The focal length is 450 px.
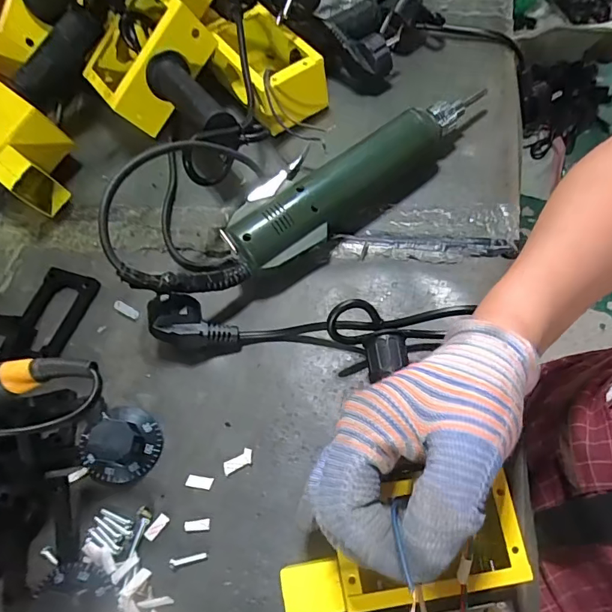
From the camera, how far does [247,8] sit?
463mm

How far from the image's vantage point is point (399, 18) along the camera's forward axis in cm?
45.6

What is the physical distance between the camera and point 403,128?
1.203 feet

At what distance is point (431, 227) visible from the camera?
36.3cm

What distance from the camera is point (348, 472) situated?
0.545 ft

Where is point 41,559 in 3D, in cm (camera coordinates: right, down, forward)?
(-16.4, 16.0, 28.1)

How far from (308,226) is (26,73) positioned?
27.5 centimetres

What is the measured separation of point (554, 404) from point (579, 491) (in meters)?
0.08

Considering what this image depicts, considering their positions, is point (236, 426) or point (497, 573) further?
point (236, 426)

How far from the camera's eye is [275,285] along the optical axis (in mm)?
358

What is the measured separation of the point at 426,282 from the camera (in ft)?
1.12

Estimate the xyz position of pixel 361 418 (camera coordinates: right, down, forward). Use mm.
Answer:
(23, 47, 176)

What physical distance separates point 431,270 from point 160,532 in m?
0.26

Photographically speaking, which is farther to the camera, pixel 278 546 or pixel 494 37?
pixel 494 37

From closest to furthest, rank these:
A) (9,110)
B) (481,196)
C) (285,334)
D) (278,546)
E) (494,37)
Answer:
(278,546), (285,334), (481,196), (9,110), (494,37)

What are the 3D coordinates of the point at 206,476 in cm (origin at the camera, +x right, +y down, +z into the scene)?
(-6.4, 11.3, 29.0)

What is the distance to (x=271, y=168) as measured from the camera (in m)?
0.42

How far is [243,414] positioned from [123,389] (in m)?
0.09

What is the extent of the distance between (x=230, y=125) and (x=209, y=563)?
12.21 inches

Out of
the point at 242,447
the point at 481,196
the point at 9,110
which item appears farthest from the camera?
the point at 9,110

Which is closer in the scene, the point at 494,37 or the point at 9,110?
the point at 9,110

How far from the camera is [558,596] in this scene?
30.2cm

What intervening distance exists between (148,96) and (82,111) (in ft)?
0.33
